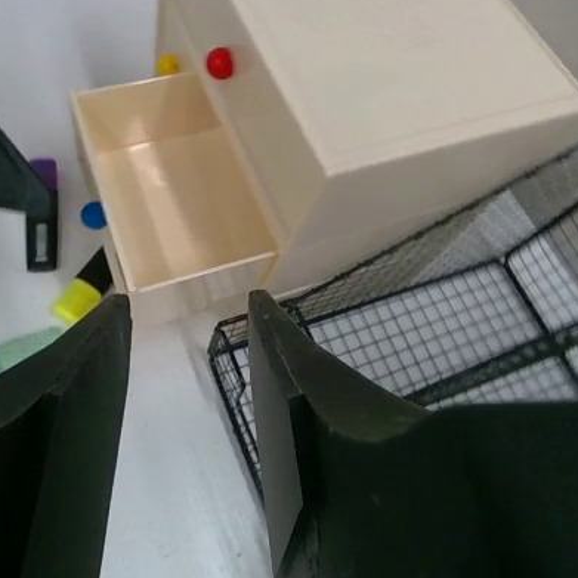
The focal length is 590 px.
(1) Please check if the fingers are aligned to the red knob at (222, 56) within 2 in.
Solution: nope
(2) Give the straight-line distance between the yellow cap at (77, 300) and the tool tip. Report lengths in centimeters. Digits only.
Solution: 32.7
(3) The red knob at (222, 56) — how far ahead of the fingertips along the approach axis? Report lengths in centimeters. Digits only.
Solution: 21.6
